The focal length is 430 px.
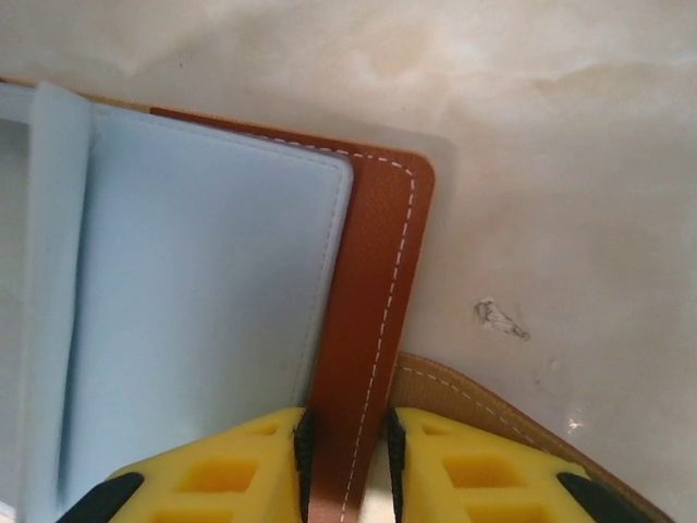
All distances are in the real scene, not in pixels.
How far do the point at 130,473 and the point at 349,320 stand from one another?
0.148ft

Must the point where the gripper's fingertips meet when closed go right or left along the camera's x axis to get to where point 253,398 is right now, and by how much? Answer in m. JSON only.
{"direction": "left", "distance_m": 0.022}

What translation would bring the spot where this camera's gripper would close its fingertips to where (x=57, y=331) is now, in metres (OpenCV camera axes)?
(-0.067, -0.020, 0.003)

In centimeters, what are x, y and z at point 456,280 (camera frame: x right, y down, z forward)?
(2.2, 0.3, 8.6)

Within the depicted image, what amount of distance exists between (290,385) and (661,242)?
7.7cm

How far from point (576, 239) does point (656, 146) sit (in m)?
0.020

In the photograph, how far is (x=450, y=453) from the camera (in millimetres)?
70

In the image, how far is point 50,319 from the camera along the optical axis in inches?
3.72

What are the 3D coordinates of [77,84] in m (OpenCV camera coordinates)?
(-0.062, -0.042, 0.097)

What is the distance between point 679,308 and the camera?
0.257 ft

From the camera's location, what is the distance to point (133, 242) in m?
0.093

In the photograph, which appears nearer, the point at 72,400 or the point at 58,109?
the point at 58,109

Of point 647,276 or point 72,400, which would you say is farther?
point 72,400

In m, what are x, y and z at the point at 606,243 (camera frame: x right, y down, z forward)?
(0.048, -0.004, 0.079)

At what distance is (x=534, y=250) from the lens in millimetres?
82

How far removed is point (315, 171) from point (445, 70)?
31 mm

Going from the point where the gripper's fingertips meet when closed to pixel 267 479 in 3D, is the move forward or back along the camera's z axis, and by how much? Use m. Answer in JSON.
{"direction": "back", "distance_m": 0.030}

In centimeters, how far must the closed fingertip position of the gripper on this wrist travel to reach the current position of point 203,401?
3.4

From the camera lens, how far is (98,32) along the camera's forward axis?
0.307 ft

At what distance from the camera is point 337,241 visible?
84mm

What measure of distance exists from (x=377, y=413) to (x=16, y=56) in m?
0.116

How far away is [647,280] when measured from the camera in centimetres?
7.9

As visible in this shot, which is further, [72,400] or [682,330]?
[72,400]

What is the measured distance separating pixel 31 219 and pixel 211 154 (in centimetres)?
4.0

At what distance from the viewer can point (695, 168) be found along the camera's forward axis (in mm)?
74
